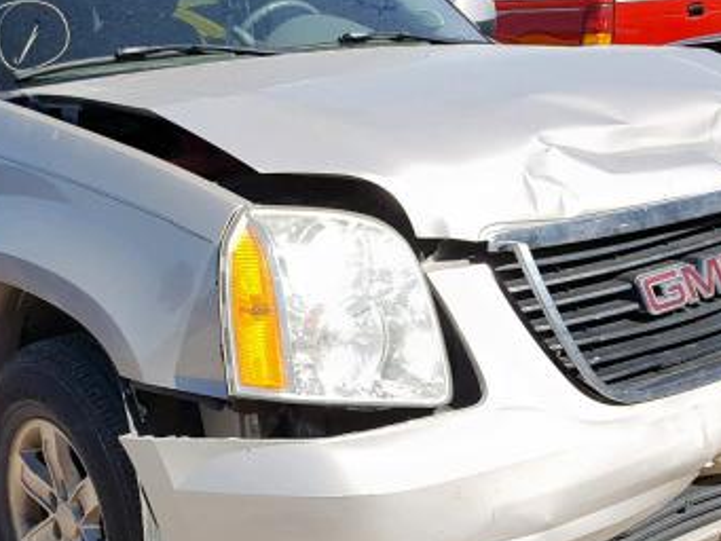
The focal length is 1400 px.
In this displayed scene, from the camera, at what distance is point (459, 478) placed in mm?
2503

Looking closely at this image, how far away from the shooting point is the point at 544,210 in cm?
279

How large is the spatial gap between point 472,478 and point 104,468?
0.82 meters

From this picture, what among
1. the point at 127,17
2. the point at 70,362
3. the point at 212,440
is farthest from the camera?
the point at 127,17

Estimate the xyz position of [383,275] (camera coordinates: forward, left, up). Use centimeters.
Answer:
(263, -4, -1)

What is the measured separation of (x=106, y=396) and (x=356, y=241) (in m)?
0.69

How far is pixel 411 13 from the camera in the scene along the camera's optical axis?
4.42 metres

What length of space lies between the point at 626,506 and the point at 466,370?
1.38ft

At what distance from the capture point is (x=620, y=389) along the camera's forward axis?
2776mm

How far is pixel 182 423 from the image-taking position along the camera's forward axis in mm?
2780

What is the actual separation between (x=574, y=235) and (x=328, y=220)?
0.50 metres

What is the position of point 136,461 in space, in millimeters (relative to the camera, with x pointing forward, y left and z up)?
(2679, 432, -370)

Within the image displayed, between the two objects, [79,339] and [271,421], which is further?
[79,339]

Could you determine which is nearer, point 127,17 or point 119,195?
point 119,195

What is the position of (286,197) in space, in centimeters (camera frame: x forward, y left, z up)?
(291, 15, 15)

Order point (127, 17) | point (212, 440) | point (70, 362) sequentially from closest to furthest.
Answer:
point (212, 440) → point (70, 362) → point (127, 17)

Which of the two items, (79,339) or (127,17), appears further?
(127,17)

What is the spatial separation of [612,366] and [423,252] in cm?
44

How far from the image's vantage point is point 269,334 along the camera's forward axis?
8.37 ft

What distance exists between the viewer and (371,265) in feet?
8.64

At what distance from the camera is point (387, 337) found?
8.56 feet

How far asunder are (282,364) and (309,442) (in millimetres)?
152

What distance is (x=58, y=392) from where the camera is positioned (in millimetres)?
3005
